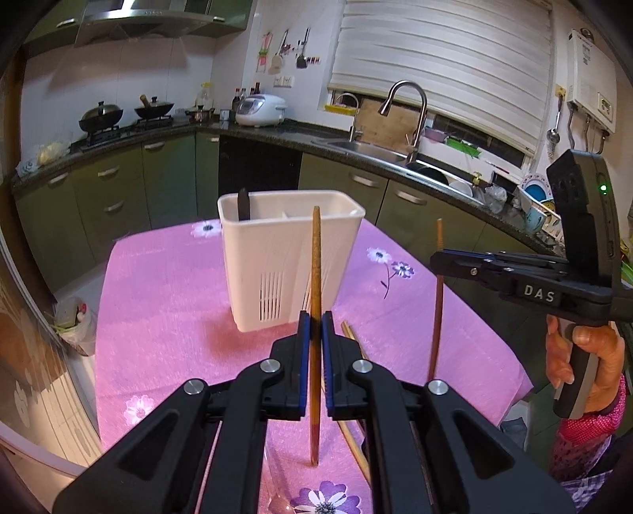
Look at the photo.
The spot at <481, 131> is how far from the camera (m)? Just the number.
=> 1.02
Find the depth of the spot at <375, 108>. (in m) Just the number.
=> 1.23
What's the spatial distance between the spot at <481, 131> and the spot at <347, 460> (m)? Just the number.
=> 1.56
Is the spot at <277, 90> more than 0.74 m from where the picture was taken? Yes or no?
=> yes
Taking depth into account, what's the distance between the spot at <209, 189> and the spot at <234, 122> (m)? Just the number.
=> 0.51
